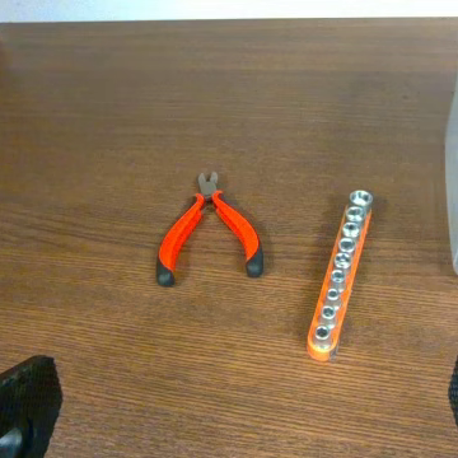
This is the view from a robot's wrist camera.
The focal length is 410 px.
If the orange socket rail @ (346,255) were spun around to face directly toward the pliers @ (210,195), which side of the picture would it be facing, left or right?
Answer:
left
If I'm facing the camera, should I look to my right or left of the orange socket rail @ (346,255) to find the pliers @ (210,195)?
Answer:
right
